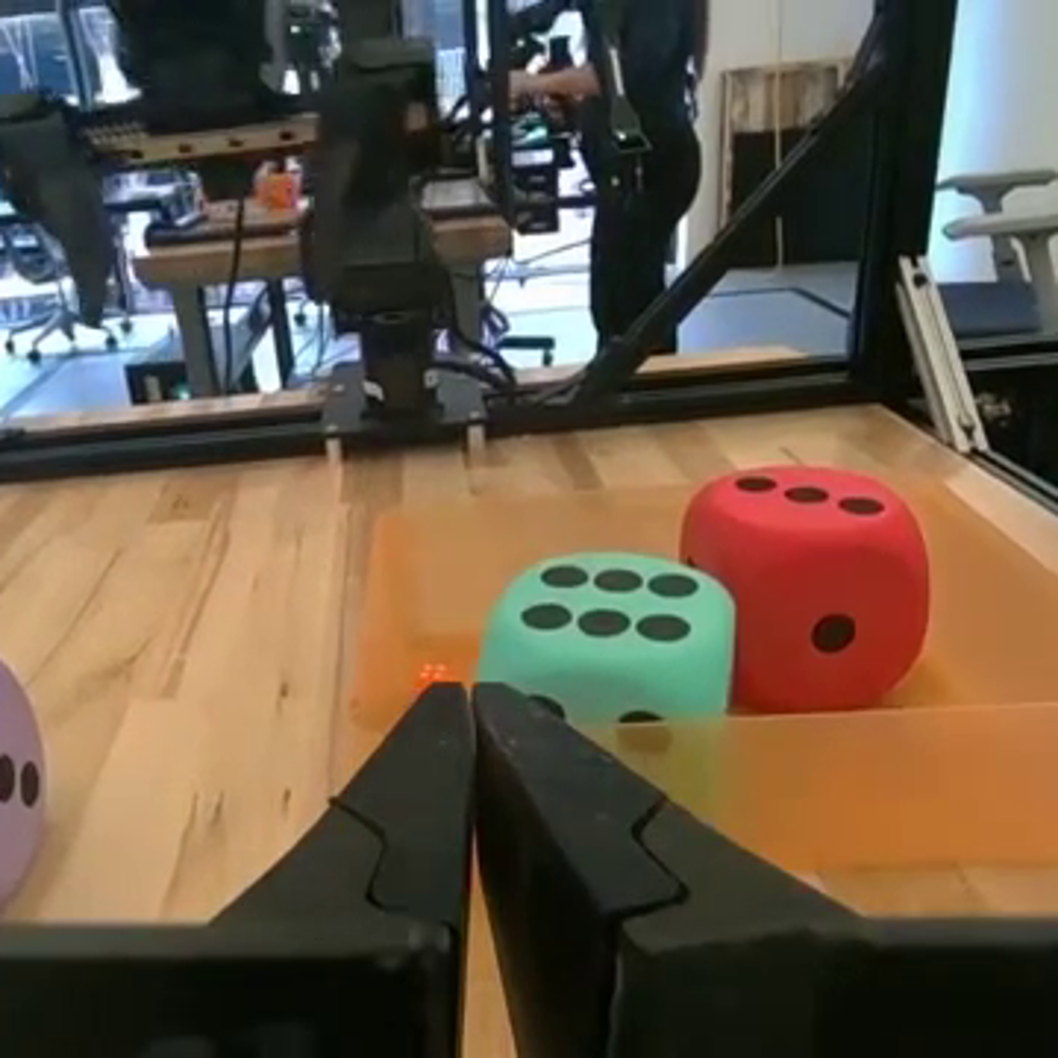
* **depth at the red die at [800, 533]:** 35.9 cm
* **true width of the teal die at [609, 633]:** 7.9 cm
